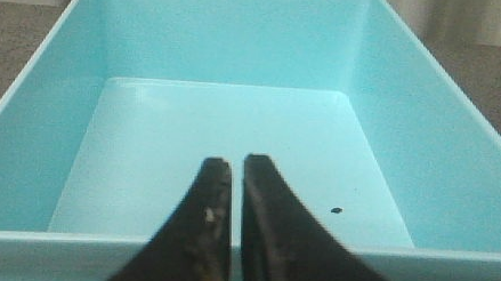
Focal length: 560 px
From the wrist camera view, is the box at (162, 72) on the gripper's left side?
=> yes
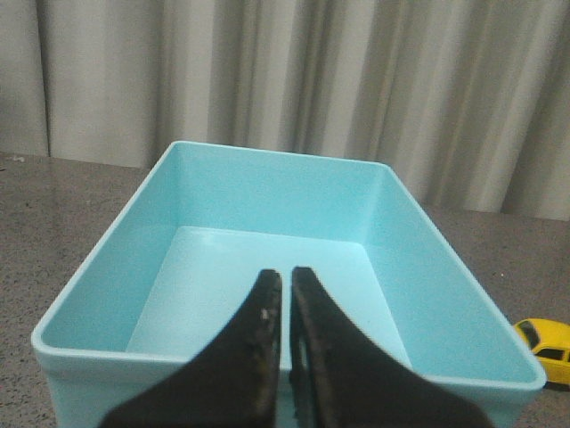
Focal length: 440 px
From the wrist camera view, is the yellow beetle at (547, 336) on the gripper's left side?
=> no
